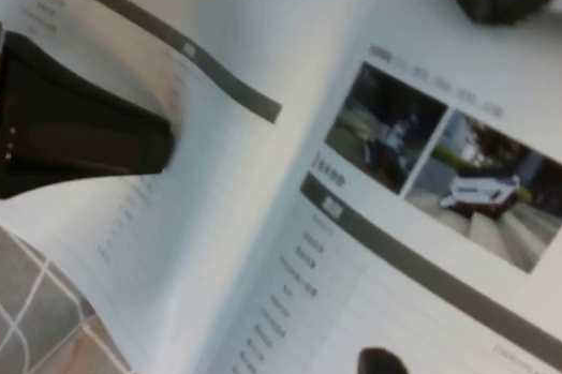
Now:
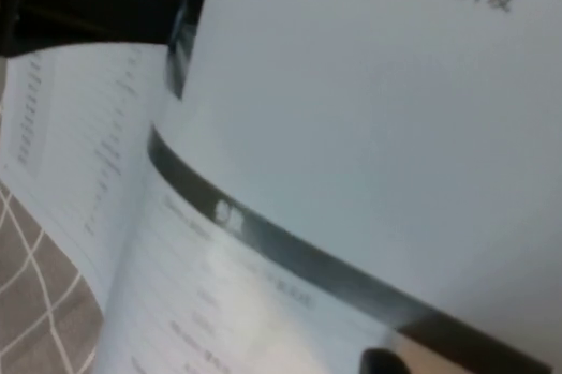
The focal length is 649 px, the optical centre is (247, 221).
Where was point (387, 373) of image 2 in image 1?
on the gripper
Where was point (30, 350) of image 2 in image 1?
out of view
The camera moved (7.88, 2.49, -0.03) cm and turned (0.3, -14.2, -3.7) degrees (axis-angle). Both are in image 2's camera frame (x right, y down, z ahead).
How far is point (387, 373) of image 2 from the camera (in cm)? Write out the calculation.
In image 1: it moves with the camera, so can't triangulate
Depth ~ 10.3 cm
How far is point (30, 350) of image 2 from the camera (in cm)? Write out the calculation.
In image 1: out of view, so can't triangulate
Depth ~ 35.4 cm
